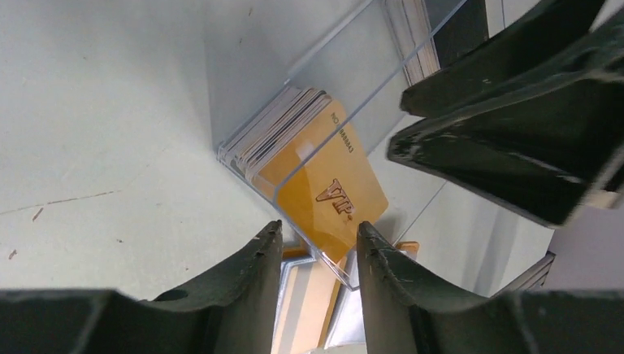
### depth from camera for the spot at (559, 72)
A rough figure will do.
Looks like 5 in.

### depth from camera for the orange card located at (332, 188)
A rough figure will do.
Looks like 7 in.

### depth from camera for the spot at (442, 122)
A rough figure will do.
Looks like 6 in.

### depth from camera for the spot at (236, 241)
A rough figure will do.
Looks like 8 in.

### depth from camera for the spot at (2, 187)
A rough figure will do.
Looks like 5 in.

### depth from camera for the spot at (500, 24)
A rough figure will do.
Looks like 12 in.

